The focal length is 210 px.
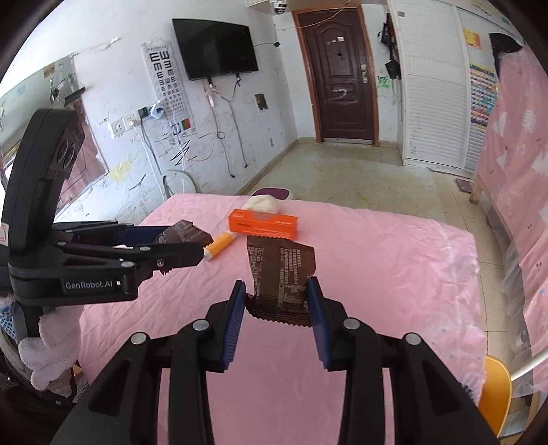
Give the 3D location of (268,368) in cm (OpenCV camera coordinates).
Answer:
(-0.6, 11.4, 15.1)

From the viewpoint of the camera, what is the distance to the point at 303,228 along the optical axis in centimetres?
28.3

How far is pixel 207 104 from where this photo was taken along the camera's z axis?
131.4 cm

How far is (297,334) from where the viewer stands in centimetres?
17.1

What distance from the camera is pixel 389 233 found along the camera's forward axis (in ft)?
0.770

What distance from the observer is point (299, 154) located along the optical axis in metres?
2.545

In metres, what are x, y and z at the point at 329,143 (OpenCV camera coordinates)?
(0.770, -1.264, 2.694)

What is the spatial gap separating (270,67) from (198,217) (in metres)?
2.469

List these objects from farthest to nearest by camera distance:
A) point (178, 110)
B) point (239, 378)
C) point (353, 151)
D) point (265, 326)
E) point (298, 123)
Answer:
point (298, 123), point (353, 151), point (178, 110), point (265, 326), point (239, 378)

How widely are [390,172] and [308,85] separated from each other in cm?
160.0

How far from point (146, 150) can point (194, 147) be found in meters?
0.388

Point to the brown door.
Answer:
[339,82]

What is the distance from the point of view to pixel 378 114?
2.153 meters

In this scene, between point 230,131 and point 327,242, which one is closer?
point 327,242

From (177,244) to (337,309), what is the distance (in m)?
0.113

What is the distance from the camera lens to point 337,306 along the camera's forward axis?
8.9 centimetres

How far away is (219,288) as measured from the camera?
0.231 m

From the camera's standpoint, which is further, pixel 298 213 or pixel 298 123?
pixel 298 123
